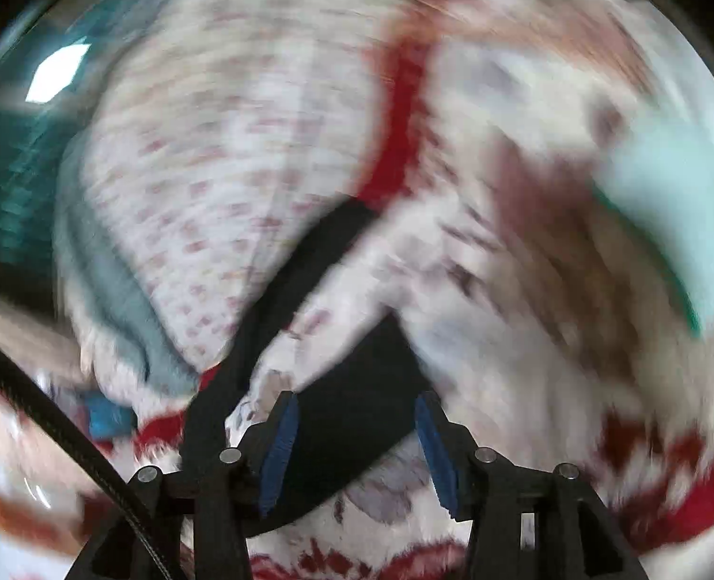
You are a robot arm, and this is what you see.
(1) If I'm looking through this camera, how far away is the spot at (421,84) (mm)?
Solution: 226 mm, roughly.
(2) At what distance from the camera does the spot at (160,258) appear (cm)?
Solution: The spot at (160,258) sits about 51.3 cm away.
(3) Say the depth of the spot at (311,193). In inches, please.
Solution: Roughly 16.6 in from the viewpoint.
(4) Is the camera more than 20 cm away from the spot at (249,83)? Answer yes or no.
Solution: Yes
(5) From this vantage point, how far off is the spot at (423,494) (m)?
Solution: Depth: 0.158 m.
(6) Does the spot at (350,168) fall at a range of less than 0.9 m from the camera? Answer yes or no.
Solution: Yes
